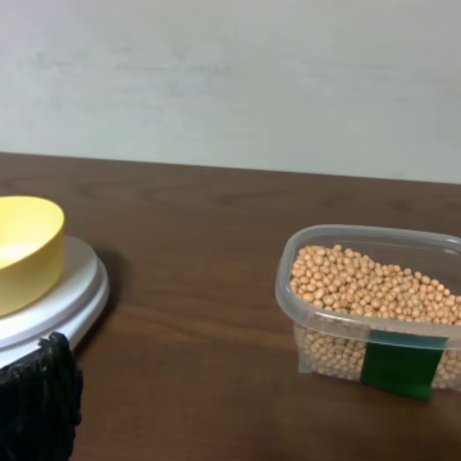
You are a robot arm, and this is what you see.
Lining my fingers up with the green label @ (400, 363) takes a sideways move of 3.0 inches to the right.
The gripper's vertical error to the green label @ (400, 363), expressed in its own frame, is 4.5 inches down.
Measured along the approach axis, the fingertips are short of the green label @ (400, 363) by 5.2 inches.
